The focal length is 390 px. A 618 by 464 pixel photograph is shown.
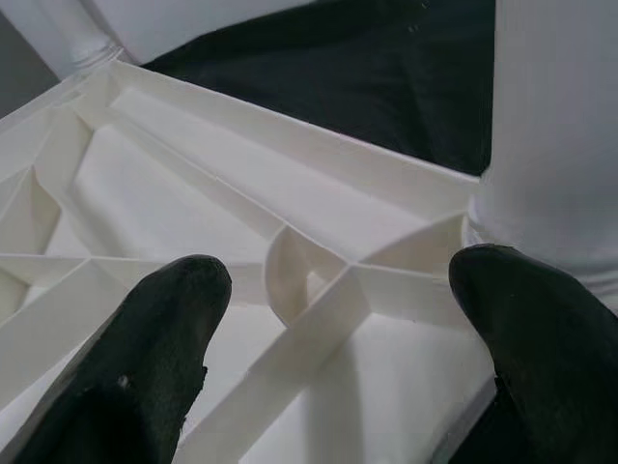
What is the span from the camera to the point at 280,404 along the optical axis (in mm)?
138

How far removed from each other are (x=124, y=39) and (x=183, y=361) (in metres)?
0.480

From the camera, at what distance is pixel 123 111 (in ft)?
1.249

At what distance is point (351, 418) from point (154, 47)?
461mm

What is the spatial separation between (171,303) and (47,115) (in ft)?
1.327

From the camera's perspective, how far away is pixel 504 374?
0.083 metres

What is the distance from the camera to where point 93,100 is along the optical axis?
38.8cm

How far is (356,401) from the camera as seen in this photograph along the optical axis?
13.4 cm

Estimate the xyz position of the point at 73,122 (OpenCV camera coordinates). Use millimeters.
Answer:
(-227, -102, 373)

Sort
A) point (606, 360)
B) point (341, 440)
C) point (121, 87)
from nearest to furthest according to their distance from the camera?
point (606, 360) → point (341, 440) → point (121, 87)

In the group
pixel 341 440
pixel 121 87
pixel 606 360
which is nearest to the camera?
pixel 606 360

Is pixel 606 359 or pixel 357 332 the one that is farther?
pixel 357 332

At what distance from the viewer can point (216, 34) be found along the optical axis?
43.4 cm

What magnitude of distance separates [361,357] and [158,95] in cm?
32.2

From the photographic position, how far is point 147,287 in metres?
0.077

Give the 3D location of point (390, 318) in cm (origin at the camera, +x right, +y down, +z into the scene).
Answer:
(3.1, 3.4, 14.7)

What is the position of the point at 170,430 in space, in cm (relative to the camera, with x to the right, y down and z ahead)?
(-2.3, 3.4, 6.5)

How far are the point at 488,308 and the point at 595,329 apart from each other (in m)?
0.022

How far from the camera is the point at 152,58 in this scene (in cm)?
45.7

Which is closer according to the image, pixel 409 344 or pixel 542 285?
pixel 542 285

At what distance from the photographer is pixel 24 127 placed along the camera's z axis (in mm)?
362

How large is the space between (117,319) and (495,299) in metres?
0.076

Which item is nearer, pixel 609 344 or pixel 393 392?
pixel 609 344
